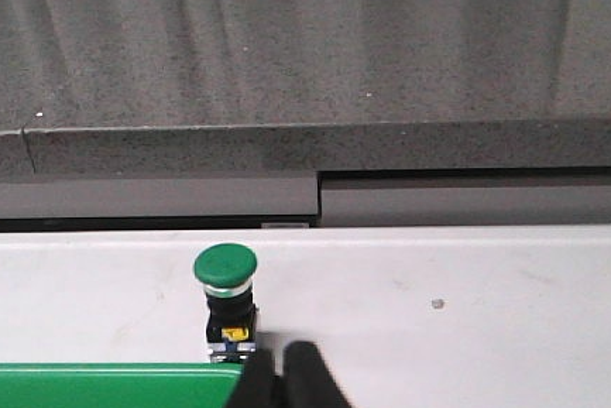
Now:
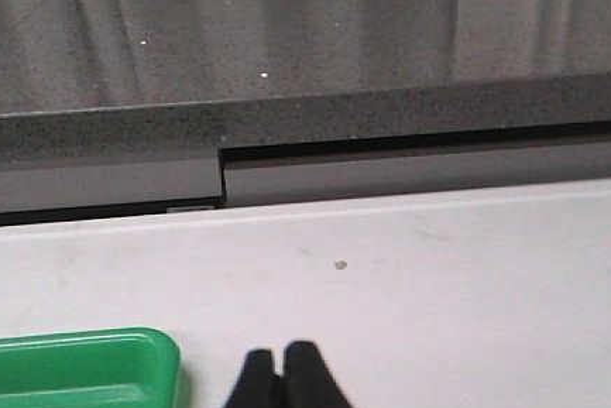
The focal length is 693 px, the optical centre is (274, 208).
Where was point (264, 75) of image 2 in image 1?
[369, 95]
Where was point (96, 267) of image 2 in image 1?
[192, 283]
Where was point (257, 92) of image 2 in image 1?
[361, 115]
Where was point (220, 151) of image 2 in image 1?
[319, 173]
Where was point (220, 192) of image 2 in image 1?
[317, 211]
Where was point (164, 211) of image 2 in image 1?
[258, 226]
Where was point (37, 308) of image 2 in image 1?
[136, 324]
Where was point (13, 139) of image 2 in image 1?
[118, 151]
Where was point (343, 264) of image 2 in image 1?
[441, 303]
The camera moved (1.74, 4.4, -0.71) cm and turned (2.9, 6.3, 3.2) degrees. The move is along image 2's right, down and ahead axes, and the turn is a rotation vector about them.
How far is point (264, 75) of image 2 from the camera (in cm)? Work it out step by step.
Match in image 1: (369, 95)
Lens distortion: small
Corrected for the turn = (369, 95) rotated by (-2.9, -6.3, -3.2) degrees = (286, 129)
Parallax in y = 129 - 75 = 54 px
Pixels from centre = 129 - 208 = -79 px
Depth = (focal length × move down - pixels from centre × move ahead) / parallax = (693 × 4.4 - (-79) × (-0.71)) / 54 = (3049.2 - 56.09) / 54 = 2993.11 / 54 = 55.4 cm
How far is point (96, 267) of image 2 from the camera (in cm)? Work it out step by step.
Match in image 1: (192, 283)
Lens distortion: small
Corrected for the turn = (192, 283) rotated by (-2.9, -6.3, -3.2) degrees = (118, 327)
Parallax in y = 327 - 267 = 60 px
Pixels from centre = 327 - 208 = 119 px
Depth = (focal length × move down - pixels from centre × move ahead) / parallax = (693 × 4.4 - 119 × (-0.71)) / 60 = (3049.2 - (-84.49)) / 60 = 3133.69 / 60 = 52.2 cm
